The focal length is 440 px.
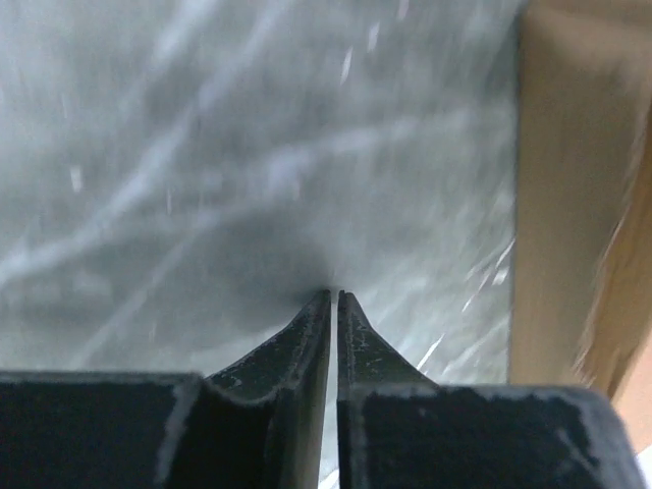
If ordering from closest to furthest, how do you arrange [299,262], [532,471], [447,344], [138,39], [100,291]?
[532,471], [138,39], [100,291], [299,262], [447,344]

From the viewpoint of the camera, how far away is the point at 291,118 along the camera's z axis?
4.36 inches

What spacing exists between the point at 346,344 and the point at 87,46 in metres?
0.078

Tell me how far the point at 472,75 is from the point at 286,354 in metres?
0.095

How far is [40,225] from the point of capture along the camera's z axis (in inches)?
3.95

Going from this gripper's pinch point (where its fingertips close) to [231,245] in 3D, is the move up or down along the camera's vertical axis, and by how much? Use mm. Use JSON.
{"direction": "up", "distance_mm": 18}

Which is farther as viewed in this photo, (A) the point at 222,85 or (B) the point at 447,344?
(B) the point at 447,344

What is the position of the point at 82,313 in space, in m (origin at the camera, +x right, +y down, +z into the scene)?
(-0.063, 0.018, 0.117)

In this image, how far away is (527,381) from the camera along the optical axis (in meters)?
0.227

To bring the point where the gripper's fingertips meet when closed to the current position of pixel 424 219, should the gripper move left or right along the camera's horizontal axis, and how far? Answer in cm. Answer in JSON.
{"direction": "right", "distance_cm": 3.2}

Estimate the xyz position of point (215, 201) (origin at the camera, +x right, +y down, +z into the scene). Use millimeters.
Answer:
(-28, -11, 115)

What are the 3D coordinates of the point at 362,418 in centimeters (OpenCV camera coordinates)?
(0.3, 1.3, 3.3)

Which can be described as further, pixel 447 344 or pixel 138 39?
pixel 447 344

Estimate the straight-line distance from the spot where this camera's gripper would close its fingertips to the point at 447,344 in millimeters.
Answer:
84

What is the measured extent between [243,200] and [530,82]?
0.092 m

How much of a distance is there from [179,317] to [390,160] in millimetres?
77

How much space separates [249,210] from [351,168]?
0.032 meters

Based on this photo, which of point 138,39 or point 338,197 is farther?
point 338,197

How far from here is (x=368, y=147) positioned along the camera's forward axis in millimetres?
125

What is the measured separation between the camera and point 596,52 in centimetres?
10.4

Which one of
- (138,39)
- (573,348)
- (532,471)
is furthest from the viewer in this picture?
(573,348)

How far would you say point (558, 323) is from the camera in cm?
17.2

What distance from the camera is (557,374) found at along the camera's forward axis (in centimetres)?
18.9

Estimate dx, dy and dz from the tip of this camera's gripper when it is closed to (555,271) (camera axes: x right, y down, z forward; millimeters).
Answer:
(84, -8, 11)

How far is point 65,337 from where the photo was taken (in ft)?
0.390

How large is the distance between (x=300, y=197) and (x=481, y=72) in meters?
0.065

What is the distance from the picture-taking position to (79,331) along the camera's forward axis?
12.0 cm
